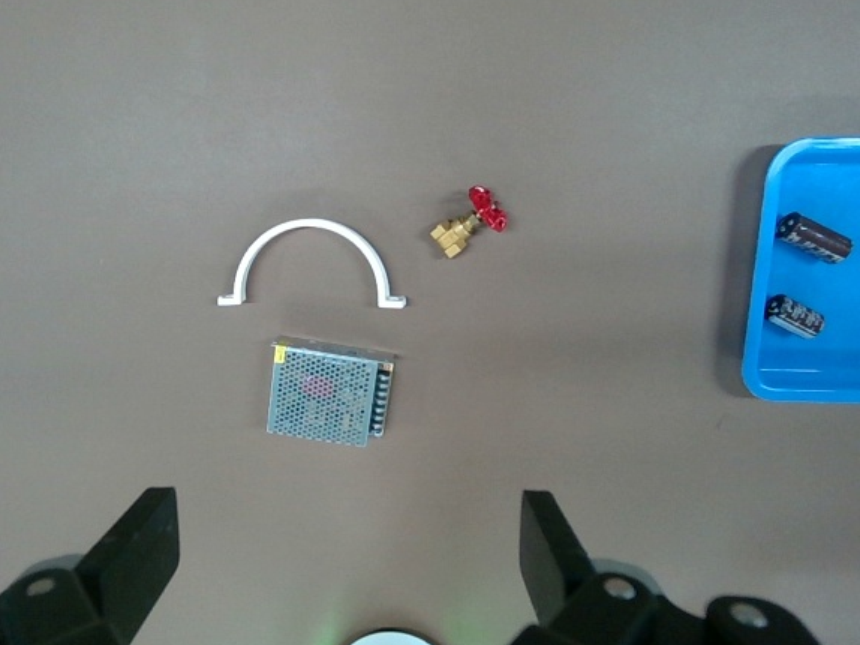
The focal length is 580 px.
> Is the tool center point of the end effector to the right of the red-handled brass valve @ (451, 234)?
no
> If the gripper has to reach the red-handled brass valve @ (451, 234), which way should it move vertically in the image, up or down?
up
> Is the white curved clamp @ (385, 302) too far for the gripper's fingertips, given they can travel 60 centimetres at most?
no
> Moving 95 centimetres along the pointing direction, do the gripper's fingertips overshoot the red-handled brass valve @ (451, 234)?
yes
